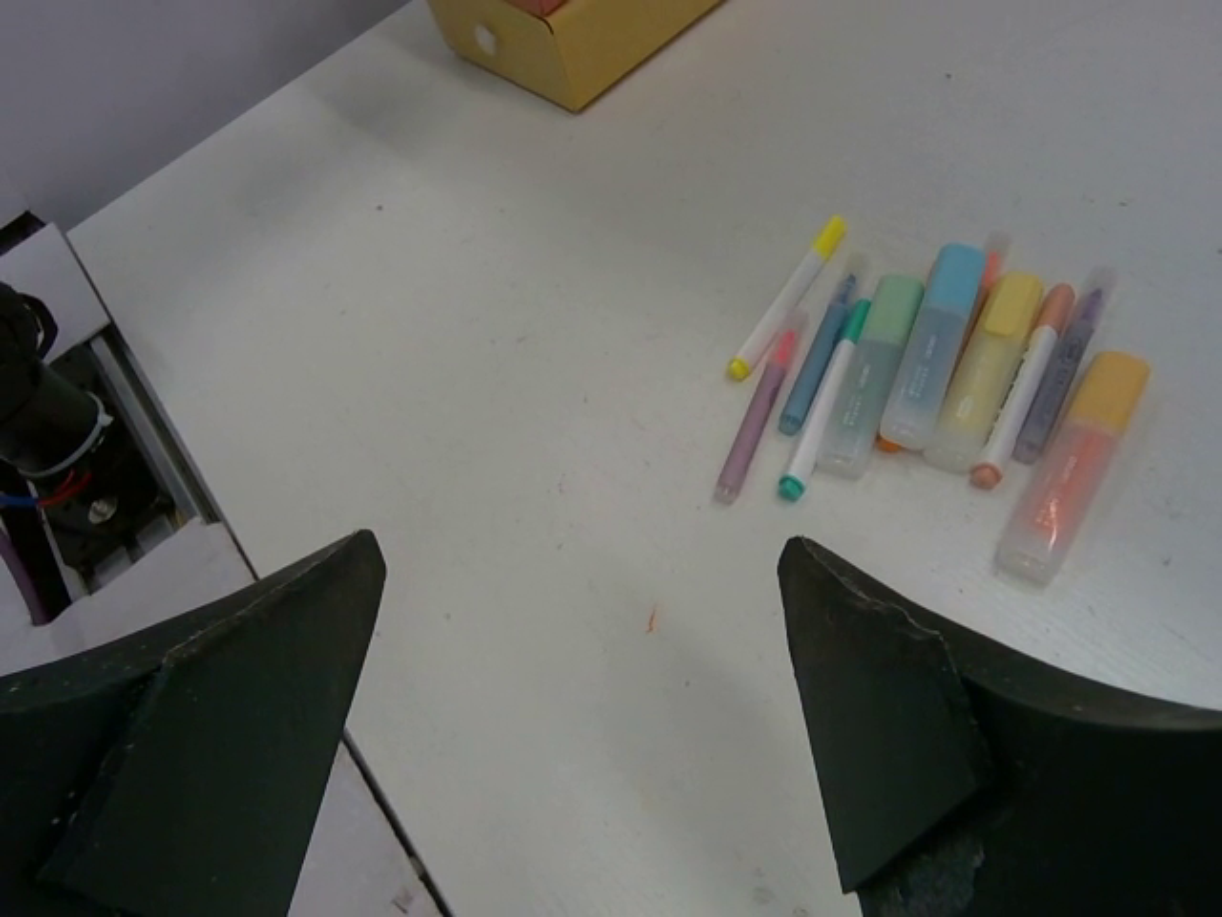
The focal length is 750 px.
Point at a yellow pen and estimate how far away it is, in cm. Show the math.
Position in the image: (990, 362)
Edges: (962, 361), (1011, 382)
Span in the image = √((1011 − 962)² + (382 − 361)²) = 53 px
Actual span ≈ 2.4 cm
Distance = focal length × actual span ÷ span in the image = 750 × 2.4 ÷ 53 = 34.0 cm
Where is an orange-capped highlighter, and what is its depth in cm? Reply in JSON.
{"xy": [1051, 514], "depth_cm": 31.4}
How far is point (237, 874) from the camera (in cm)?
9.4
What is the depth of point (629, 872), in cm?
29.7
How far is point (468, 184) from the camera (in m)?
0.551
